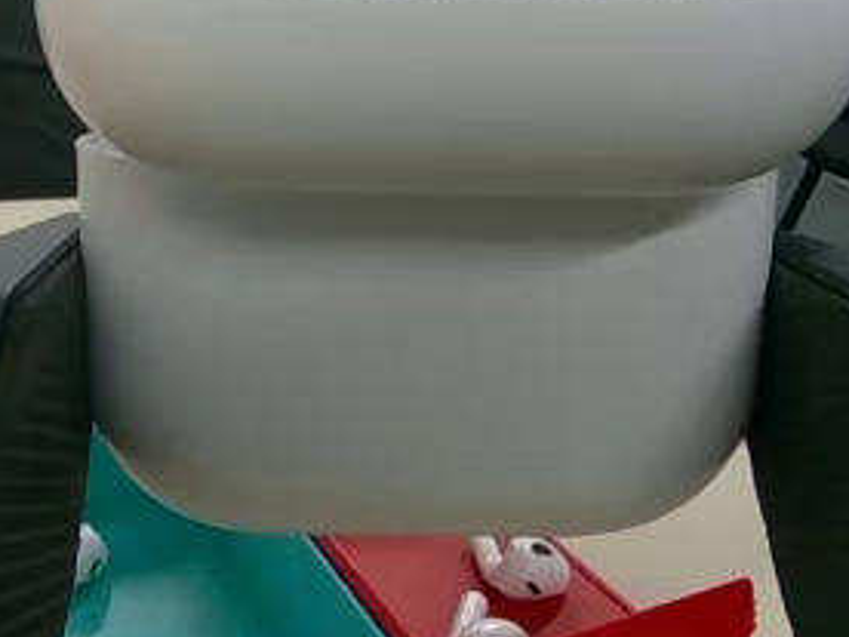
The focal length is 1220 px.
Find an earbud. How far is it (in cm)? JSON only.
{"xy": [524, 567], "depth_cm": 31.2}
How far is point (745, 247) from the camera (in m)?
0.09
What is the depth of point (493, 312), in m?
0.09
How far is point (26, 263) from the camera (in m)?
0.09
